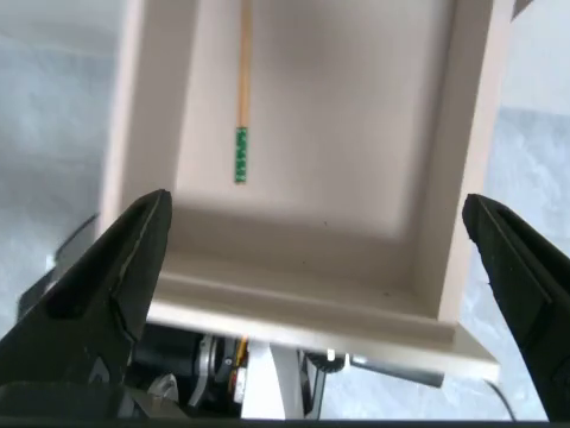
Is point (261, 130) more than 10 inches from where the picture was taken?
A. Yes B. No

A

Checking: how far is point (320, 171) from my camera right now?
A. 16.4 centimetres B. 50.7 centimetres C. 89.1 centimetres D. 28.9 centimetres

B

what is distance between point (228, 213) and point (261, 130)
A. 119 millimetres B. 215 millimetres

A

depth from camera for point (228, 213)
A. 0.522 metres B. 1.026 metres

A

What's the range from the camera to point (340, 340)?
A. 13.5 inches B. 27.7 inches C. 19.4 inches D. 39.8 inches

A

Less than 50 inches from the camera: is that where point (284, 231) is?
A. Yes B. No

A

